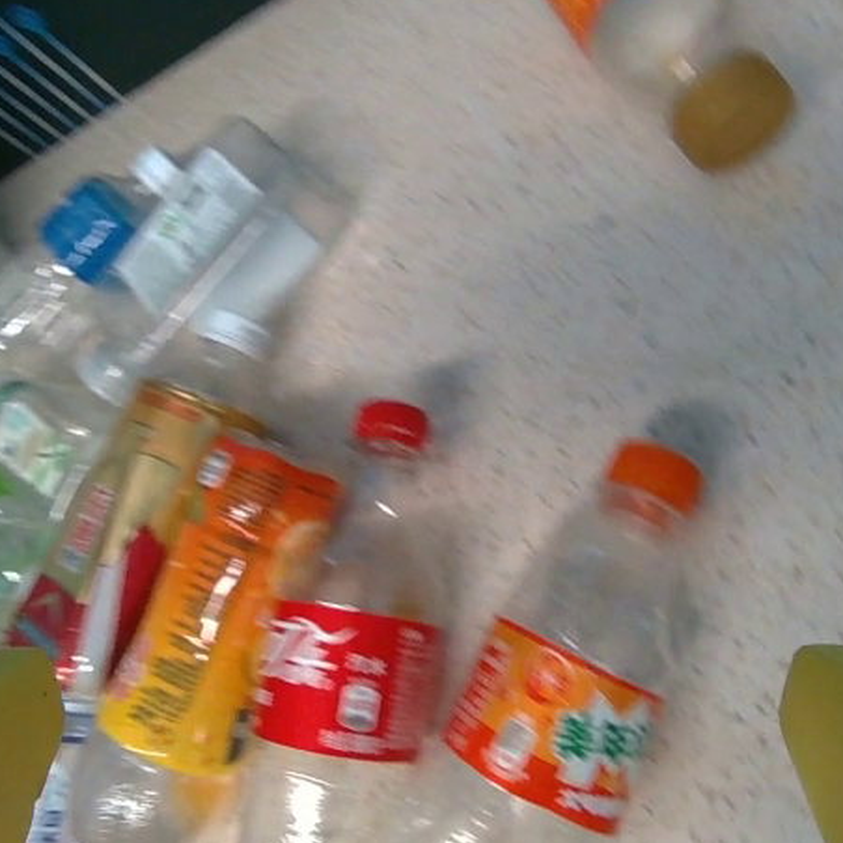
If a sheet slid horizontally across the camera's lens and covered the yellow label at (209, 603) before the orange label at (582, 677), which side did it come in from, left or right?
left

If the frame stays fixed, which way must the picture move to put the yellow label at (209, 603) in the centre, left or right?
right

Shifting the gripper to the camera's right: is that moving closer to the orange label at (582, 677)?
yes

